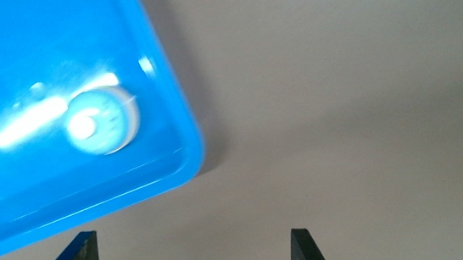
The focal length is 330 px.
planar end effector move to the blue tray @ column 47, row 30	5.7 in to the left; 4.9 in up
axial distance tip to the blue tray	6.2 in
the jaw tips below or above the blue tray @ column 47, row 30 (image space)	below
